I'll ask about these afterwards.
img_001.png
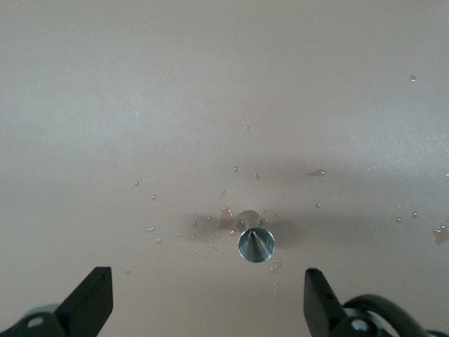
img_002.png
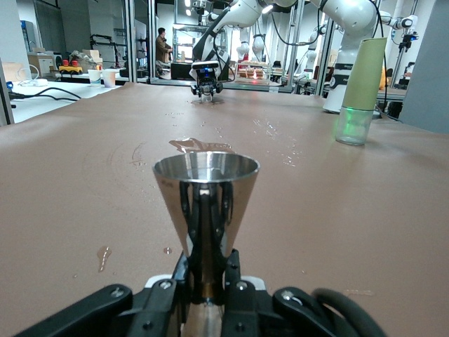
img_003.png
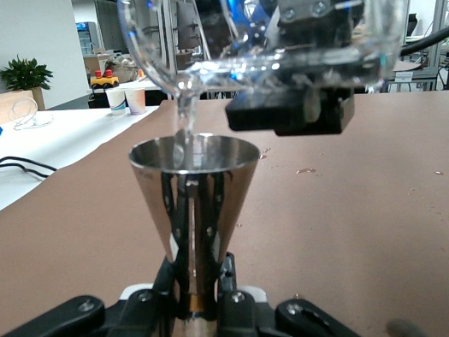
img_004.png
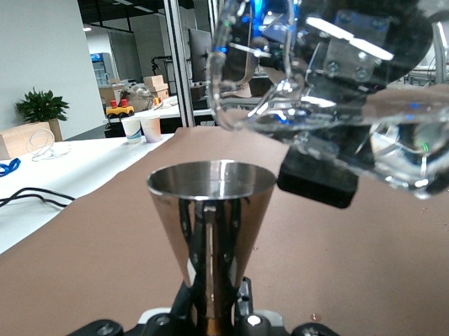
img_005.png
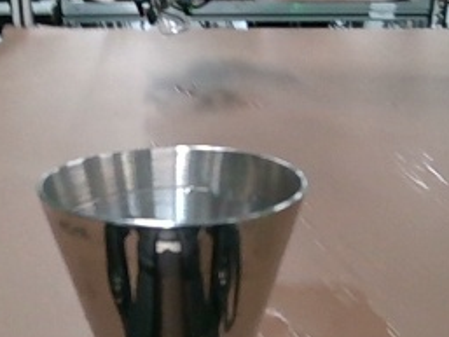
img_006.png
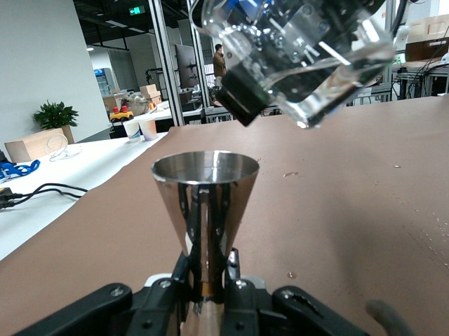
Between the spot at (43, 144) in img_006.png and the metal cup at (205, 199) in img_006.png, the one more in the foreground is the metal cup at (205, 199) in img_006.png.
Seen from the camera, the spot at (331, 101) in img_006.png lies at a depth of 18 centimetres.
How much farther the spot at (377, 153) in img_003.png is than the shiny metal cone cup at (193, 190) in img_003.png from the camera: 52 centimetres.
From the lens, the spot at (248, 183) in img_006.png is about 10 centimetres away.
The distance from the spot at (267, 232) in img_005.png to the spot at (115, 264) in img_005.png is 2 centimetres.
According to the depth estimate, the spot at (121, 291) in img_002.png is 11 centimetres from the camera.
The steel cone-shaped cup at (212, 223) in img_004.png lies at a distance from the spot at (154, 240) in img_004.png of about 39 centimetres.
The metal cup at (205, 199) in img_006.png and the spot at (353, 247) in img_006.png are 30 centimetres apart.
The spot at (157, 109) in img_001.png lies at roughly 52 centimetres from the camera.
